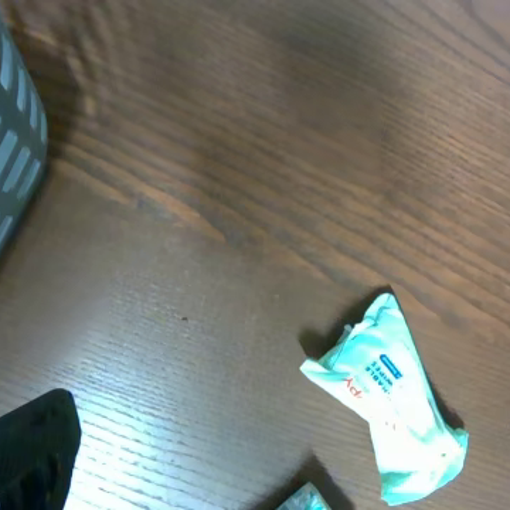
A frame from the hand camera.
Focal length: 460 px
Is the cream snack bag @ <370, 374> less than 300 millimetres from the gripper's fingertips?
yes
